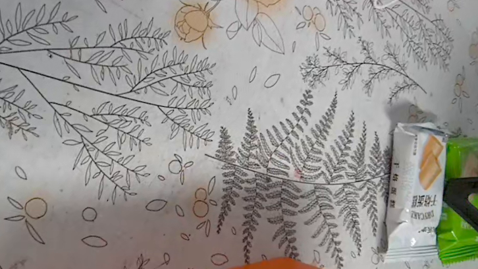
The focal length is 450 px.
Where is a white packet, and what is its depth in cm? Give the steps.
Pixel: (416, 182)
Edges: (409, 260), (422, 124)
Span in the image = sqrt((422 - 409)**2 + (260 - 124)**2) = 137 px
True span ~ 8.4 cm
Distance from the camera = focal length * true span / span in the image = 450 * 8.4 / 137 = 27.6 cm
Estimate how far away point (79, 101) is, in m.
0.186
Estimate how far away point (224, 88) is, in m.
0.224
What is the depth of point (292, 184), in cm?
24.8
